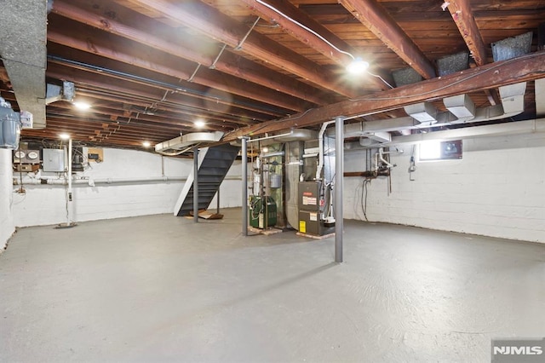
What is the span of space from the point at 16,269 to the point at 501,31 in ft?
18.6

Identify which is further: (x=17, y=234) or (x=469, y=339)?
(x=17, y=234)

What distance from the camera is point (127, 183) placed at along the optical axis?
7.55m

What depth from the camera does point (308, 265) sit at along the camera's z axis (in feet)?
10.5

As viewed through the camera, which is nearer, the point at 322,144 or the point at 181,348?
the point at 181,348

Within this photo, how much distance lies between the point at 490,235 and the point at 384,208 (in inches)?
81.3

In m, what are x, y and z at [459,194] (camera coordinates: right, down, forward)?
(3.82, 0.27, 5.06)

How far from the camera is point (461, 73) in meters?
2.36

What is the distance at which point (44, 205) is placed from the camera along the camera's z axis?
20.6 feet

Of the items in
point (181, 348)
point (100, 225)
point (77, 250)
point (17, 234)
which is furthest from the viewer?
point (100, 225)

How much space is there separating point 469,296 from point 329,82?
100 inches

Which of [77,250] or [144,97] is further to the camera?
[77,250]

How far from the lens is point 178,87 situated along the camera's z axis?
111 inches

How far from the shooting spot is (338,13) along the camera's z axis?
1.77 metres

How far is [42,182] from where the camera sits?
6.25 meters

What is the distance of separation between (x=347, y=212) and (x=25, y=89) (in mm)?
6687

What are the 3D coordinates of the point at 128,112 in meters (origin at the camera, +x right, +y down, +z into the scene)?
(-2.14, -1.02, 3.67)

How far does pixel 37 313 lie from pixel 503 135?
271 inches

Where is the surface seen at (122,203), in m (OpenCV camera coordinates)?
(-4.51, 0.65, 7.43)

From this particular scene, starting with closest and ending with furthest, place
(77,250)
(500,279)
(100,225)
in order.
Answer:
(500,279) < (77,250) < (100,225)

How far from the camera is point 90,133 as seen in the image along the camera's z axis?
558cm

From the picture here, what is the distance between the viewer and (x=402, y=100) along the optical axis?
282cm

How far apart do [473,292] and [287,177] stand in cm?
368
